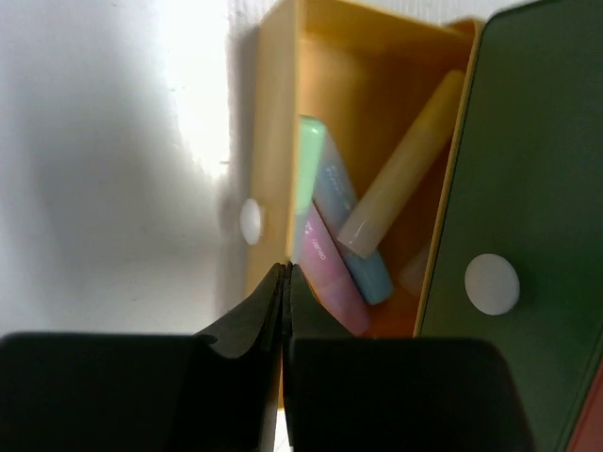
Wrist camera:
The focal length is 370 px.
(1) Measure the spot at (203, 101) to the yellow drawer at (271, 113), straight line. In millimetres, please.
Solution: About 45 millimetres.
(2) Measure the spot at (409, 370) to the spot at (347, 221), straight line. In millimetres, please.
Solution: About 178 millimetres.
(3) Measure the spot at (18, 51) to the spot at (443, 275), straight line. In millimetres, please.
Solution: About 205 millimetres.
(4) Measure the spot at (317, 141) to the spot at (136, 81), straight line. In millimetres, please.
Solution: About 90 millimetres.
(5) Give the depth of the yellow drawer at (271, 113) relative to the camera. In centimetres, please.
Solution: I'd say 16.1 centimetres.
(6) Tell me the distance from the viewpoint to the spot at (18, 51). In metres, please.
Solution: It's about 0.153 metres away.
